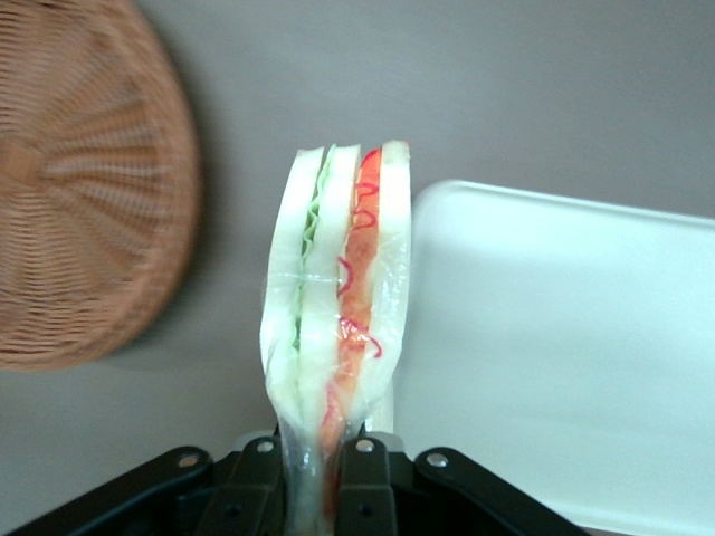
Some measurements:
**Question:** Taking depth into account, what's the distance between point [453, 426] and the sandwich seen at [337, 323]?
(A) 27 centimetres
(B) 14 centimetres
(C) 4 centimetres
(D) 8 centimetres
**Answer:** A

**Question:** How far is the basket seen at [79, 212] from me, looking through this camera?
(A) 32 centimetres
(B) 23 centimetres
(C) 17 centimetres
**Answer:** A

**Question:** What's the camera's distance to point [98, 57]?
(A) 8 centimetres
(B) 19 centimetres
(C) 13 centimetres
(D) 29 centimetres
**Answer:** D

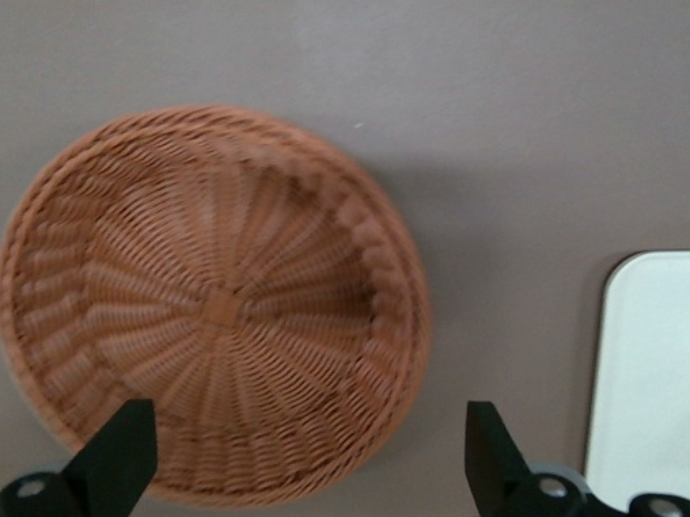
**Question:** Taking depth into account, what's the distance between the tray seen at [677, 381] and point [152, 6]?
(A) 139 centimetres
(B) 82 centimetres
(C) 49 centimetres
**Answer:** C

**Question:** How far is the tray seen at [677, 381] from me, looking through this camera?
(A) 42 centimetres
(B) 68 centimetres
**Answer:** A

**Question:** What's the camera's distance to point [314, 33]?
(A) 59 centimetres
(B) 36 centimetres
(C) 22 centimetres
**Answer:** B

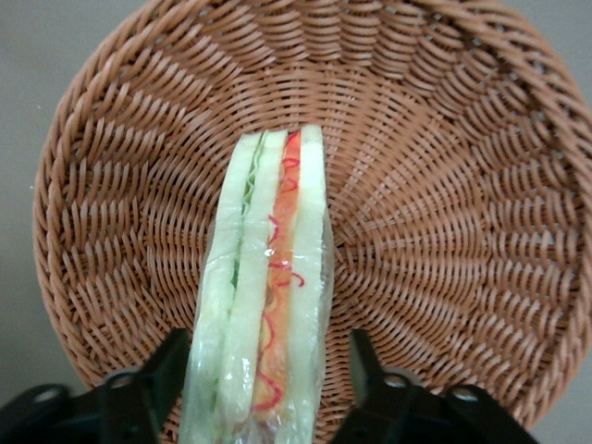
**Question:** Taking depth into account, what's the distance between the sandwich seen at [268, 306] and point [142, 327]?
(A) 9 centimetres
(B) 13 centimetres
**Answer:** B

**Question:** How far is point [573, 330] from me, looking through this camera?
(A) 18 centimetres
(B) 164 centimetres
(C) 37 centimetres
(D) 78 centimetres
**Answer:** A

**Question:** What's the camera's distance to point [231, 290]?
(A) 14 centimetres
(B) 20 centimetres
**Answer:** A

